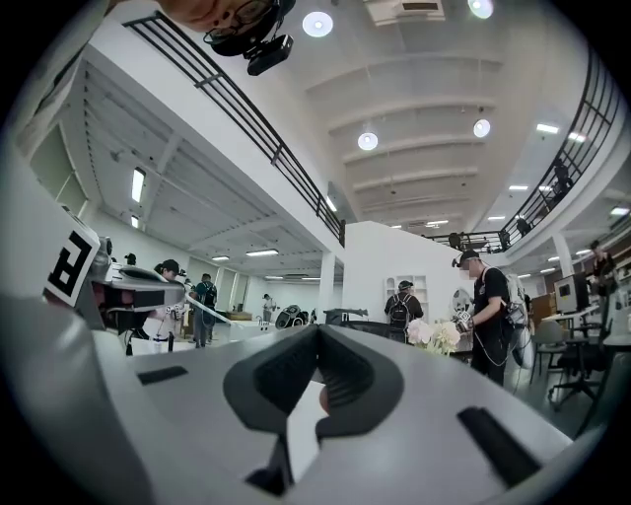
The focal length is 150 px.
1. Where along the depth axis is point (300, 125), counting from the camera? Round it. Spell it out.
Three hundred twenty-three centimetres.
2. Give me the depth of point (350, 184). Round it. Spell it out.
Six hundred twenty-two centimetres.
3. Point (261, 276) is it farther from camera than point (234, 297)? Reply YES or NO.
YES.
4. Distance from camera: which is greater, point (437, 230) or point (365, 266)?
Point (437, 230).
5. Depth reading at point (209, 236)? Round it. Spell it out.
Four hundred one centimetres.
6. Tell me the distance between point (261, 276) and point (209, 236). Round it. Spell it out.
Four hundred sixty-eight centimetres.
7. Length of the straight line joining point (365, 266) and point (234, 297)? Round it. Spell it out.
Six hundred sixty-two centimetres.
